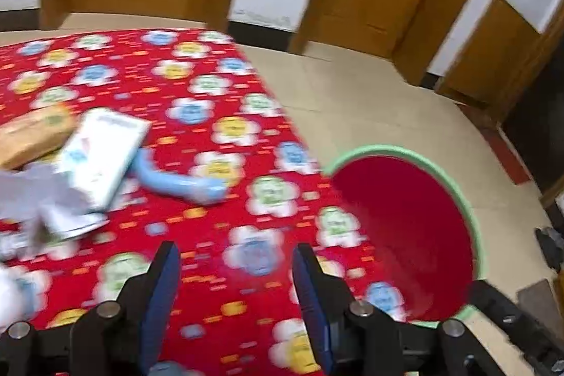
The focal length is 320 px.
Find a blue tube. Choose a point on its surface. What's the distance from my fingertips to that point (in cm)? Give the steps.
Where the fingertips would meet: pixel (239, 251), depth ≈ 13.1 cm
Blue tube: pixel (196, 189), depth ≈ 21.4 cm
Ahead = object depth − fingertip depth = 21.4 − 13.1 = 8.3 cm
Right of the fingertips ≈ -2.9 cm
Down from the fingertips ≈ -2.1 cm
Distance = √(ahead² + right² + down²) = √(8.3² + (-2.9)² + (-2.1)²) = 9.0 cm
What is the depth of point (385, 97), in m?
1.61
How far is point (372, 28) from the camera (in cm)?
178.3
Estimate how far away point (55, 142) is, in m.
0.21
